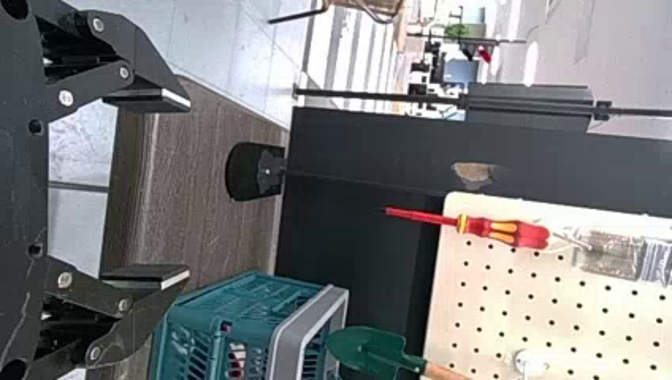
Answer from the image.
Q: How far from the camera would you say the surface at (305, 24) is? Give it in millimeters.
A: 2189
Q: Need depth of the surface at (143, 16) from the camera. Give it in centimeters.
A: 103.7
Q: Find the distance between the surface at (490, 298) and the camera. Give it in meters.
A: 0.477
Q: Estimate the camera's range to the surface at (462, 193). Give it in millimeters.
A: 480
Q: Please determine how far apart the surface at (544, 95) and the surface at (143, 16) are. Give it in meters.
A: 2.250
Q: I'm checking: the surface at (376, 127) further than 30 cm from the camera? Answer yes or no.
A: Yes
